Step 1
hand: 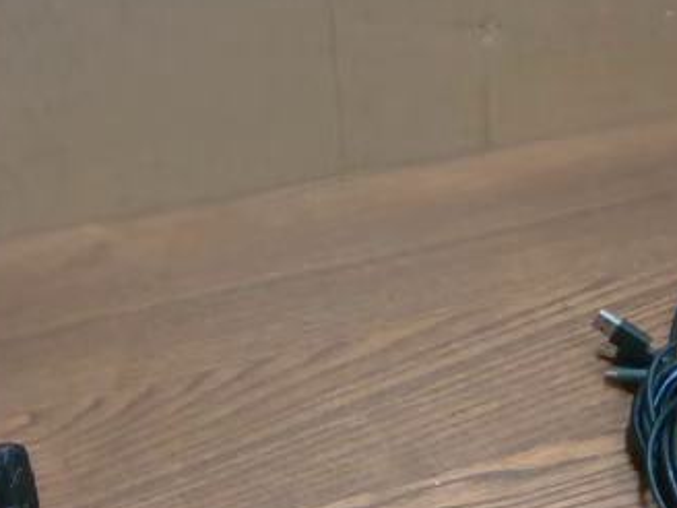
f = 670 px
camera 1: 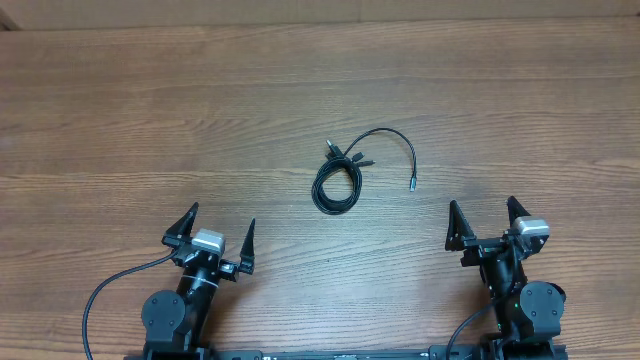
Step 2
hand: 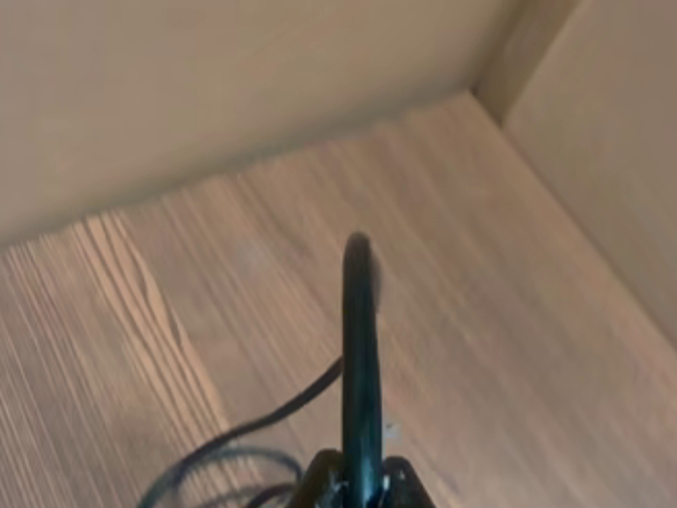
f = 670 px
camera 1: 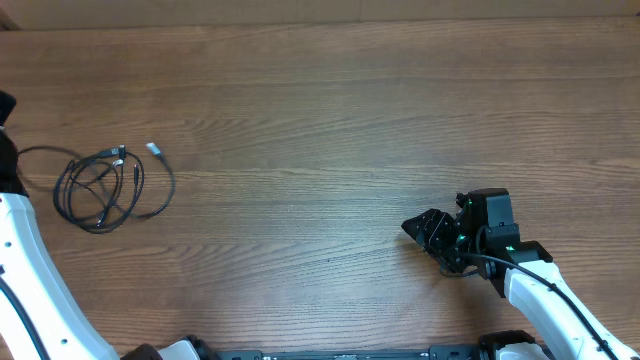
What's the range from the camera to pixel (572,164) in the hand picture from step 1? Pixel (572,164) in the hand picture from step 1 sits 609 mm from the camera.
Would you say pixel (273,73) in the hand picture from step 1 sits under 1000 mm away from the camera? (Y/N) Y
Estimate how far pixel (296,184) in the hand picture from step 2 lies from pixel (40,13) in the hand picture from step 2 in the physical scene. The distance separating pixel (40,13) in the hand picture from step 2 and pixel (296,184) in the hand picture from step 2 is roughly 265 mm.
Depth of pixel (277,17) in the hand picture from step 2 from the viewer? The camera is separated from pixel (277,17) in the hand picture from step 2 by 490 mm.
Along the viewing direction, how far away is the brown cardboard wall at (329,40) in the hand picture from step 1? Measured from the camera, the brown cardboard wall at (329,40) in the hand picture from step 1 is 583 mm away.
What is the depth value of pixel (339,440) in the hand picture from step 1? The range from the camera to pixel (339,440) in the hand picture from step 1 is 343 mm.
